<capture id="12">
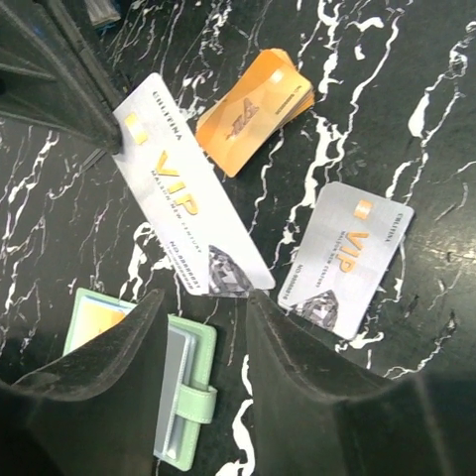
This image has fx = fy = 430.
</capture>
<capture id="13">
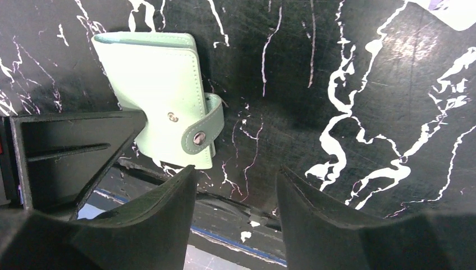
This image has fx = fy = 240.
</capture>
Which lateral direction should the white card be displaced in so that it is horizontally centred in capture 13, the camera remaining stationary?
left
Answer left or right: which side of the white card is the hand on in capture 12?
right
